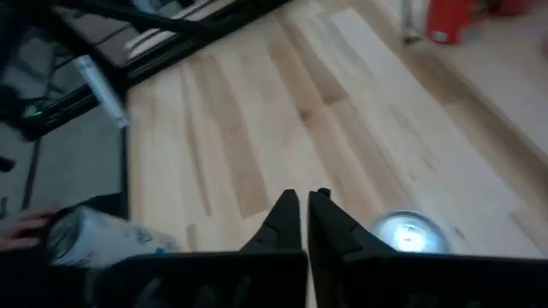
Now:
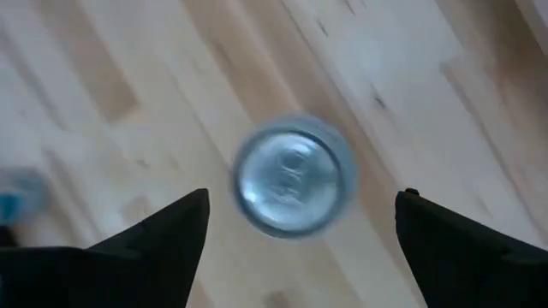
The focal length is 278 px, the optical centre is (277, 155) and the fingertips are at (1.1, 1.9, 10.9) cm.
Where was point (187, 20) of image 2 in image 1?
[317, 158]
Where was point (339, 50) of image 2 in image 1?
[425, 192]
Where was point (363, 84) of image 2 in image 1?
[444, 219]
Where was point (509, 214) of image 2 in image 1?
out of view
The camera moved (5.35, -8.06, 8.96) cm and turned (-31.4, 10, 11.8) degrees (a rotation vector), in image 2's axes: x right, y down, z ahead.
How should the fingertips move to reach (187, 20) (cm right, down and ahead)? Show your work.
Same point in image 1: (317, 158)
Lens distortion: small
Corrected for the turn = (317, 158) rotated by (31.4, -10, -11.8) degrees = (252, -14)
Disparity in x = 252 - 187 = 65 px
Pixels from centre = 252 - 277 = -25 px
Depth = (focal length · move right - pixels from centre · move ahead) / disparity = (278 · 5.35 - (-25) · 8.96) / 65 = (1487.3 - (-224)) / 65 = 1711.3 / 65 = 26.3 cm
Right of the camera ≈ -8.6 cm
Down from the camera ≈ -12.9 cm
From the fingertips = (right, down, depth) - fingertips = (-8.6, -12.9, 26.3) - (1.1, 1.9, 10.9) = (-9.7, -14.8, 15.4) cm
Between the fingers? no
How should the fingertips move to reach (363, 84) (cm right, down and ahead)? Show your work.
Same point in image 1: (444, 219)
Lens distortion: small
Corrected for the turn = (444, 219) rotated by (31.4, -10, -11.8) degrees = (384, 33)
Disparity in y = 33 - 84 = -51 px
Pixels from centre = 33 - 155 = -122 px
Depth = (focal length · move down - pixels from centre · move ahead) / disparity = (278 · (-8.06) - (-122) · 8.96) / (-51) = (-2240.68 - (-1093.12)) / (-51) = -1147.56 / (-51) = 22.5 cm
Right of the camera = (x - centre x) · depth / focal length = (363 - 277) · 22.5 / 278 = 7.0 cm
Down from the camera = (y - centre y) · depth / focal length = (84 - 155) · 22.5 / 278 = -5.7 cm
From the fingertips = (right, down, depth) - fingertips = (7.0, -5.7, 22.5) - (1.1, 1.9, 10.9) = (5.9, -7.6, 11.6) cm
Between the fingers? no
